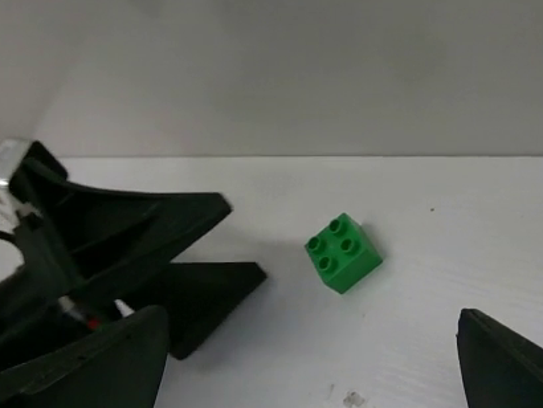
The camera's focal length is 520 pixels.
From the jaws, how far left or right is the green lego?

right: 12 millimetres

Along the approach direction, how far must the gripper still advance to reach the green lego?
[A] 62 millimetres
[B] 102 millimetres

[B]

